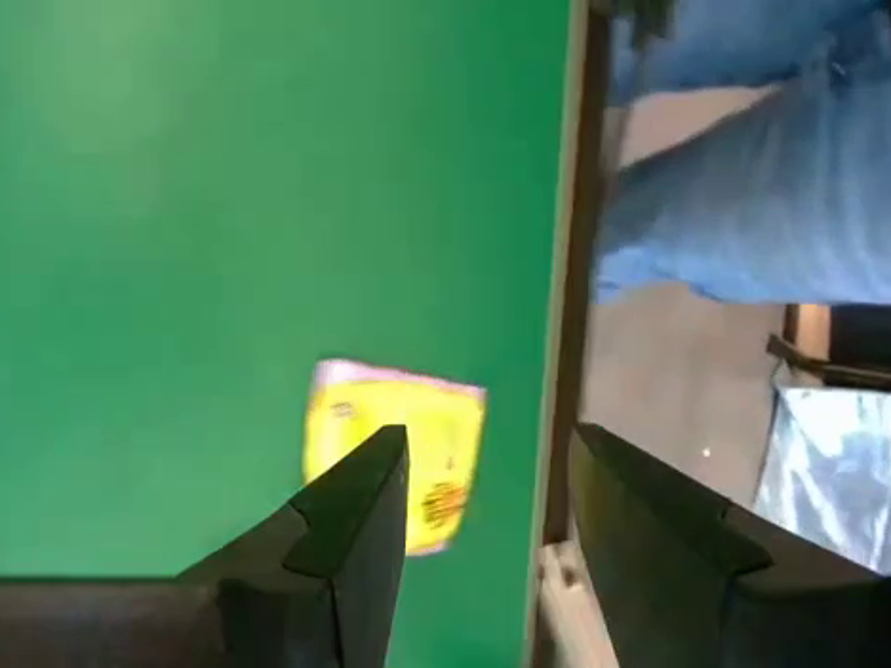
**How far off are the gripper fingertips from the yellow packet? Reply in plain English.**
My estimate: 166 mm.

